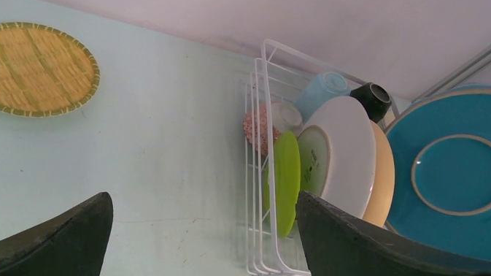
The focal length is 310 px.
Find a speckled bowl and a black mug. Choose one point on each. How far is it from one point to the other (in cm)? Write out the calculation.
Speckled bowl: at (259, 128), depth ≈ 49.8 cm
Black mug: at (372, 99), depth ≈ 55.3 cm
Difference across the image ≈ 21.8 cm
Depth difference = 55.3 − 49.8 = 5.5 cm
Straight-line distance = √(difference across the image² + depth difference²) = √(21.8² + 5.5²) = 22.5 cm
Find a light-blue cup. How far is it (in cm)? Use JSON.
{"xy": [321, 92], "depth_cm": 52.7}
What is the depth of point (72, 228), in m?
0.105
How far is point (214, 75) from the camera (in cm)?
62.3
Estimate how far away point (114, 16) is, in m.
0.588
